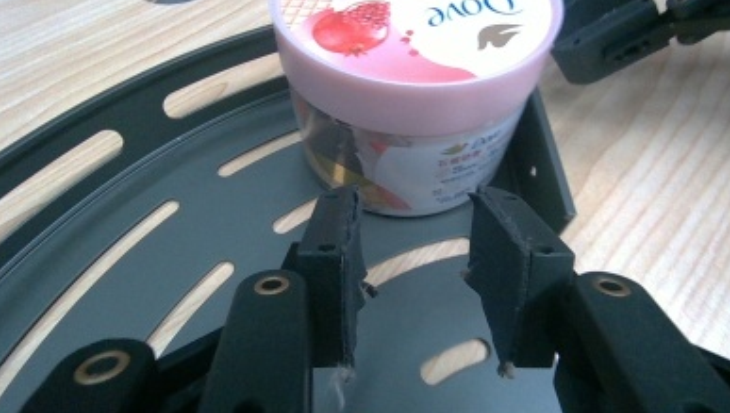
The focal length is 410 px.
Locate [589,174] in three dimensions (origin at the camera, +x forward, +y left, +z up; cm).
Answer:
(18.4, -10.3, 1.5)

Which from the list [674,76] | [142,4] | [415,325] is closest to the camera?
[415,325]

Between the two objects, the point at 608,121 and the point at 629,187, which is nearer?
the point at 629,187

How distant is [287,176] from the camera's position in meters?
0.184

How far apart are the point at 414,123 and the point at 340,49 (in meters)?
0.030

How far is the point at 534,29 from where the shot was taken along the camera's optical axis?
12.5 cm

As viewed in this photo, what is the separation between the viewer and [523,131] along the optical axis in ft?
0.532

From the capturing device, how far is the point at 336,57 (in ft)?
0.389

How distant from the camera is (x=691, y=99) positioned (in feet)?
0.686

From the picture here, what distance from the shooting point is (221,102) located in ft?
0.644

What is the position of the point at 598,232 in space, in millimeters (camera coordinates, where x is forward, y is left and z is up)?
(167, -98, -11)

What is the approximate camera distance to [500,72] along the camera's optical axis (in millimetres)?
115

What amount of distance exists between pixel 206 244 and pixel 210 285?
0.018 meters

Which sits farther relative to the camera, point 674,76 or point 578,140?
point 674,76

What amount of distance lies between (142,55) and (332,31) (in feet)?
0.533

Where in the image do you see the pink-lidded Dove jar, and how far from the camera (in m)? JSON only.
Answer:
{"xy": [415, 85], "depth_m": 0.113}

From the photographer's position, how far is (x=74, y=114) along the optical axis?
0.503 ft

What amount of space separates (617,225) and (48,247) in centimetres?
23.2
